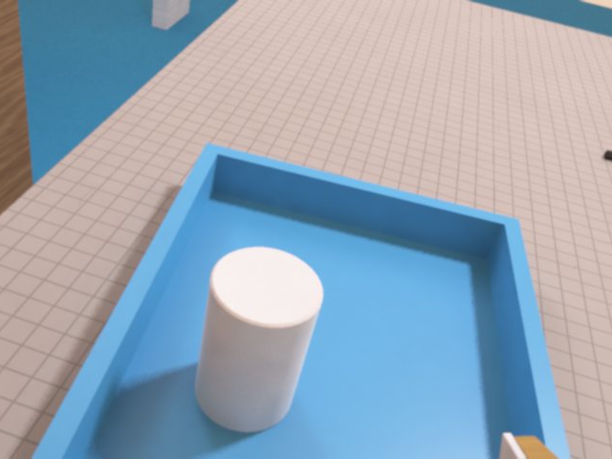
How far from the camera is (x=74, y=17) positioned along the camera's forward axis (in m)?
2.553

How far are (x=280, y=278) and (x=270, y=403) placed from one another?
4.2 centimetres

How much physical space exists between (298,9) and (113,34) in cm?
215.9

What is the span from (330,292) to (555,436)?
104 mm

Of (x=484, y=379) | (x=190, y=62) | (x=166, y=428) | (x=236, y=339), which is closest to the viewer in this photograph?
(x=236, y=339)

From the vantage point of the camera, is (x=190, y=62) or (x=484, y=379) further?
(x=190, y=62)

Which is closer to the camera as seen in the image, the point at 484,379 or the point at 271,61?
the point at 484,379

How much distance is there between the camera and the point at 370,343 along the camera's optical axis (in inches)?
10.14

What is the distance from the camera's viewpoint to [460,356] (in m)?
0.262

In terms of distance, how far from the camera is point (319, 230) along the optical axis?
12.19 inches

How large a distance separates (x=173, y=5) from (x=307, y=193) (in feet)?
8.352

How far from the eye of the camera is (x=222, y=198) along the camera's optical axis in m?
0.315

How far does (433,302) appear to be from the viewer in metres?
0.285

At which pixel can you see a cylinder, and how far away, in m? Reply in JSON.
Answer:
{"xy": [255, 337], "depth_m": 0.184}

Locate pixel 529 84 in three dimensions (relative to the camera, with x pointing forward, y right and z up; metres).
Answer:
(0.523, 0.181, 0.118)

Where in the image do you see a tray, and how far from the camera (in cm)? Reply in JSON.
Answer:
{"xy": [380, 344], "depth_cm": 25.8}

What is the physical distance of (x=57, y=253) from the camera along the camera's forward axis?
0.265m

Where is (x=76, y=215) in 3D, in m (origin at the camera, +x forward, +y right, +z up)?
(0.287, -0.106, 0.006)

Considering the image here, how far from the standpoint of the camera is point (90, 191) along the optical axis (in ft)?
0.993
